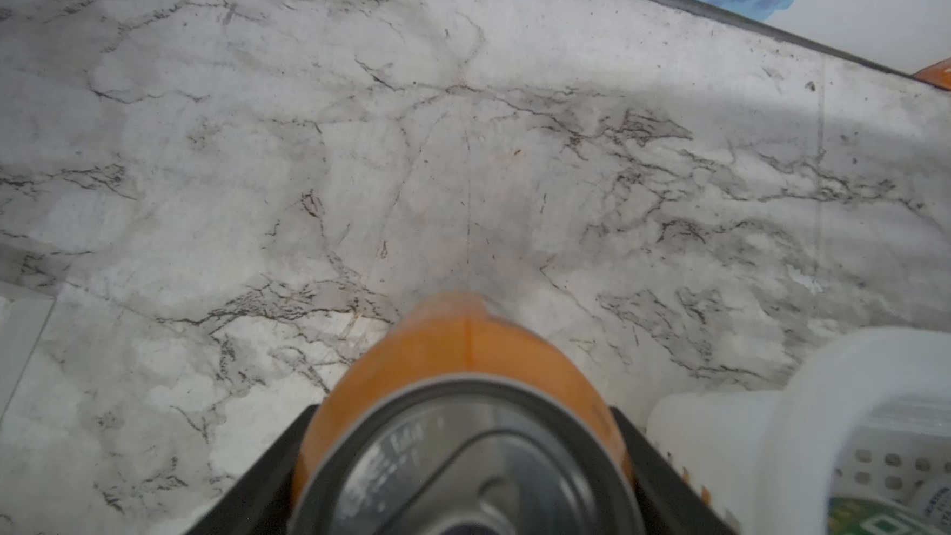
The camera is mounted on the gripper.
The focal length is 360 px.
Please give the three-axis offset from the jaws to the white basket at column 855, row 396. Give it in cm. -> 8.2 centimetres to the right; 2.3 centimetres up; 1.1 centimetres back
